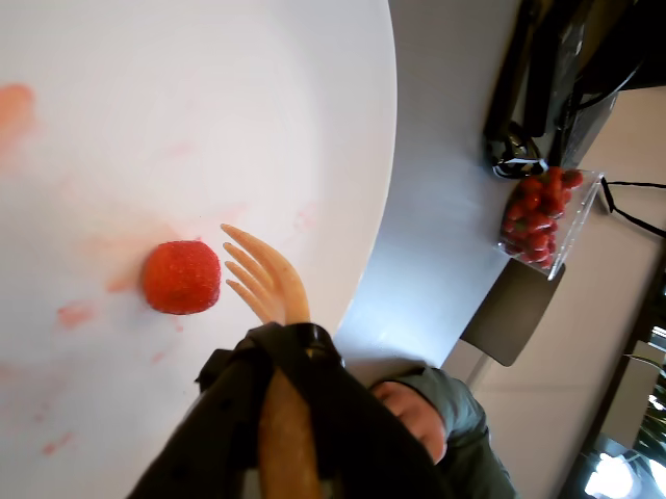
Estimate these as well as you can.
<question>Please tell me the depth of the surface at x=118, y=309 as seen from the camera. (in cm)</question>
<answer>~17.3 cm.</answer>
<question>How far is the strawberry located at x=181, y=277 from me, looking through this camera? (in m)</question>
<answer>~0.167 m.</answer>
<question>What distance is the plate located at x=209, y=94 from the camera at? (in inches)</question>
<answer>~6.6 in.</answer>
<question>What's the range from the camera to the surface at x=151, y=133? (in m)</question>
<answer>~0.157 m.</answer>
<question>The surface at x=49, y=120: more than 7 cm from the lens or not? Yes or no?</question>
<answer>Yes.</answer>
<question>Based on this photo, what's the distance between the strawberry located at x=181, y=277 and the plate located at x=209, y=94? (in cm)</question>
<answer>~8.6 cm.</answer>
